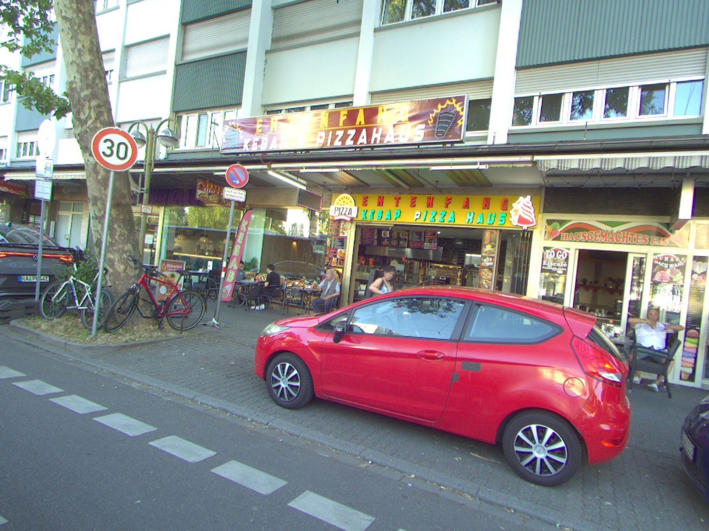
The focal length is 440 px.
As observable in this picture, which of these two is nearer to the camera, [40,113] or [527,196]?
[40,113]

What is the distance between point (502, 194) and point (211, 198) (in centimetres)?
739

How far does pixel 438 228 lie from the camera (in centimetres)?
1024

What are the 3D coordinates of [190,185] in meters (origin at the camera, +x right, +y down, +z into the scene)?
(-5.09, -2.40, 13.57)

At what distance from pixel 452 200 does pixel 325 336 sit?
6307 millimetres

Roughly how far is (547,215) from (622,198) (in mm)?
1310

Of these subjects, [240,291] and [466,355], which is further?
[240,291]

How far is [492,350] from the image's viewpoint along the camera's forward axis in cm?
375

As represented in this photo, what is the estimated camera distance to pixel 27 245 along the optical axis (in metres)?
7.91

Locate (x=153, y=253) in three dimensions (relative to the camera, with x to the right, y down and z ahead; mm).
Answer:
(-7717, -453, 16678)

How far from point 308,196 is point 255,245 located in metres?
3.40

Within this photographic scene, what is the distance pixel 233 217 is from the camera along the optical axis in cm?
1739

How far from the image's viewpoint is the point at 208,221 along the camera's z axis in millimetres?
21048

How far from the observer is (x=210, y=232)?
2178cm

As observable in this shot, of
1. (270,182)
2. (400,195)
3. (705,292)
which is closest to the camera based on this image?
(705,292)

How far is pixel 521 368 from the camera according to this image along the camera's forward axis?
3626 millimetres

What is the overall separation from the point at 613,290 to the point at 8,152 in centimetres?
2476

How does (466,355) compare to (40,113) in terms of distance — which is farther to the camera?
(40,113)

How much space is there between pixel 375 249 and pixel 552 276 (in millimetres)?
8248

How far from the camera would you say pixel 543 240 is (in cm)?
894

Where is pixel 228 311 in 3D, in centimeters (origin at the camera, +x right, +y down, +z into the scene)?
(-315, 111, 1083)

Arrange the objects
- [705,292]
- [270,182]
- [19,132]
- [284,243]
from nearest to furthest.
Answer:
1. [705,292]
2. [270,182]
3. [284,243]
4. [19,132]

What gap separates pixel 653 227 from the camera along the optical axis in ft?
26.4
